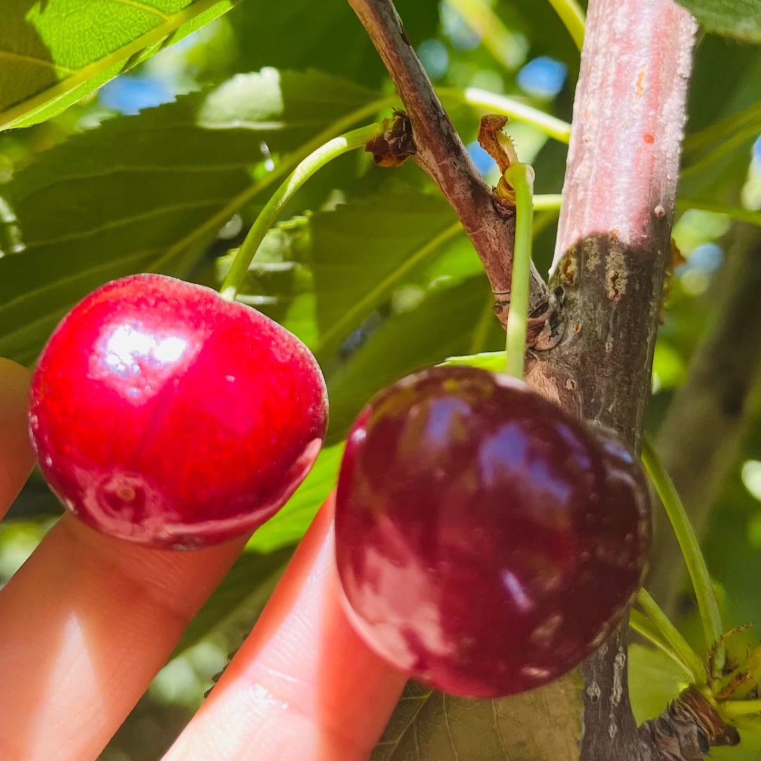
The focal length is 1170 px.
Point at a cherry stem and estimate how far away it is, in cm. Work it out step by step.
Position in the image: (688, 552)
Opposite edges: (646, 438), (722, 669)
Apparent size = √((722 - 646)² + (669 - 438)²) = 243 px
Real size ≈ 2.3 cm
Depth = focal length × real size / apparent size = 1170 × 2.3 / 243 = 11.1 cm
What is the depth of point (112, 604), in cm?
14.3
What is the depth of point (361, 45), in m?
0.16
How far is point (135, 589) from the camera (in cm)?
14.3
